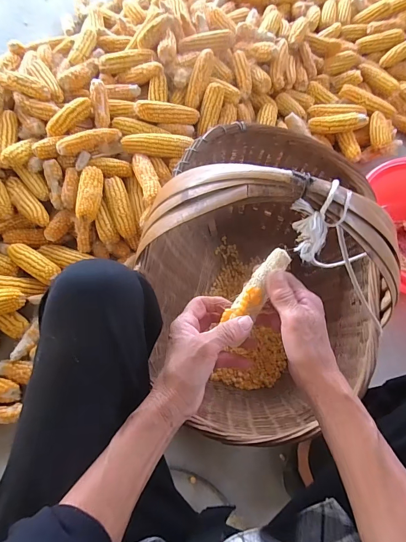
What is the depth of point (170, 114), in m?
0.848
